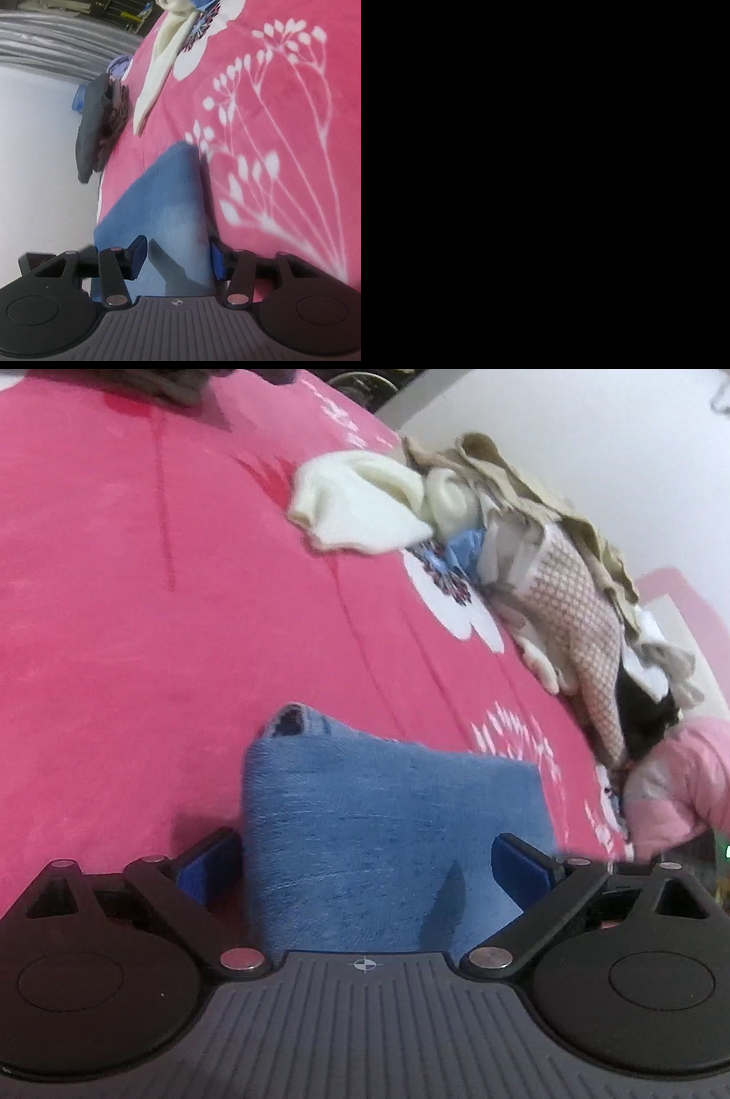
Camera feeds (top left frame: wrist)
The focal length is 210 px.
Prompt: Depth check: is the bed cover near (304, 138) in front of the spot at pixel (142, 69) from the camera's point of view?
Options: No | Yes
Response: Yes

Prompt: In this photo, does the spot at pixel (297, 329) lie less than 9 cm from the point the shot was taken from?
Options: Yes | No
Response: Yes

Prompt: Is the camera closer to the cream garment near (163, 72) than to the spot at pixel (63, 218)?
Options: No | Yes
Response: Yes

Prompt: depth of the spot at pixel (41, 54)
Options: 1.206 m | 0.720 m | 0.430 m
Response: 1.206 m

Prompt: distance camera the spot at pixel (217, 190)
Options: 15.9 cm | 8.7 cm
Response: 15.9 cm

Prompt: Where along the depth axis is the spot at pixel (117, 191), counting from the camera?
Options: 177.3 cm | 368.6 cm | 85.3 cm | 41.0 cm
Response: 41.0 cm

